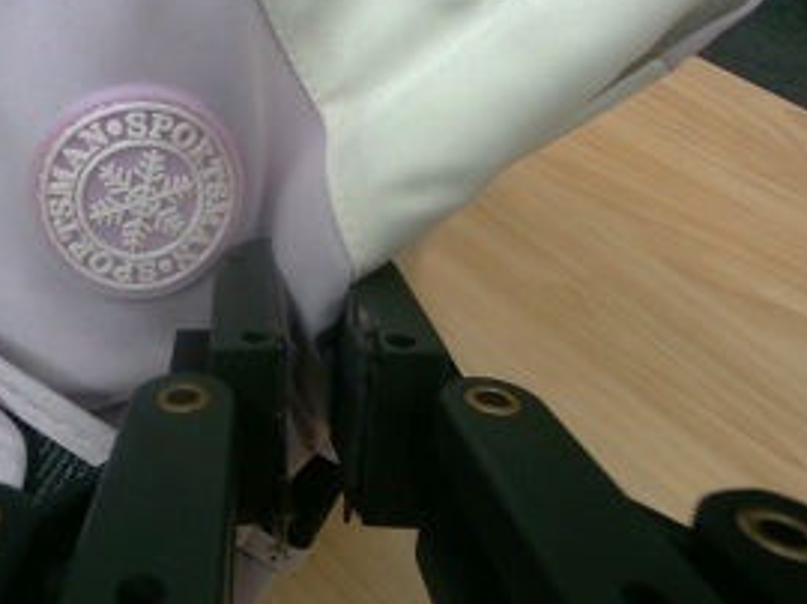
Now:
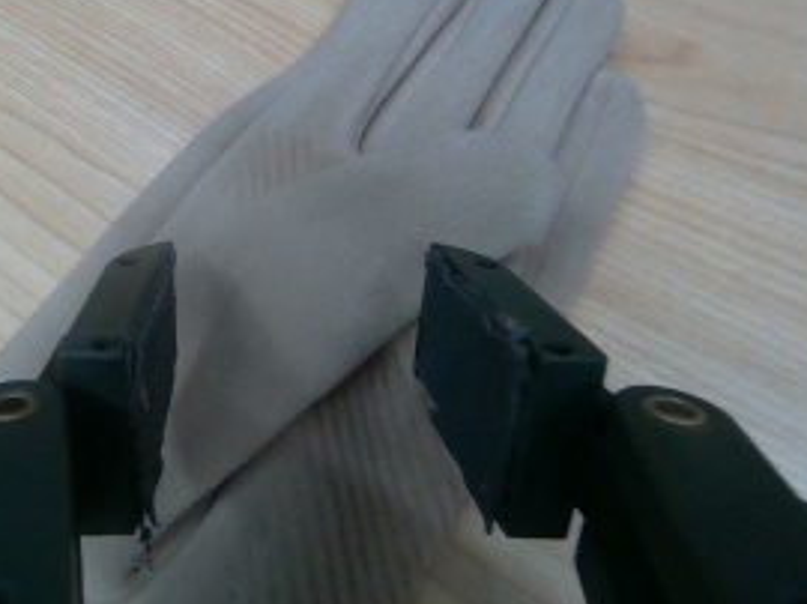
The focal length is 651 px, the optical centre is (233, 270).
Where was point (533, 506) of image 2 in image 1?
on the gripper
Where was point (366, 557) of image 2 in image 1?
out of view
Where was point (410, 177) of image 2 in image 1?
out of view
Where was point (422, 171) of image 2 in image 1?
out of view
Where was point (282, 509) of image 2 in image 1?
out of view
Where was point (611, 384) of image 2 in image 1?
on the gripper
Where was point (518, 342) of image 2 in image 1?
on the gripper
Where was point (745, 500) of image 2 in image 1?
on the gripper
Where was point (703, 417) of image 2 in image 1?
on the gripper
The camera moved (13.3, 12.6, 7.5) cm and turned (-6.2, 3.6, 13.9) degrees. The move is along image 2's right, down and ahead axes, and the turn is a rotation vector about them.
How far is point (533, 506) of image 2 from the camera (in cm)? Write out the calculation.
In image 1: it moves with the camera, so can't triangulate
Estimated depth ≈ 7.2 cm
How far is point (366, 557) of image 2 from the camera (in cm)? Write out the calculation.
In image 1: out of view, so can't triangulate
Estimated depth ≈ 8.9 cm
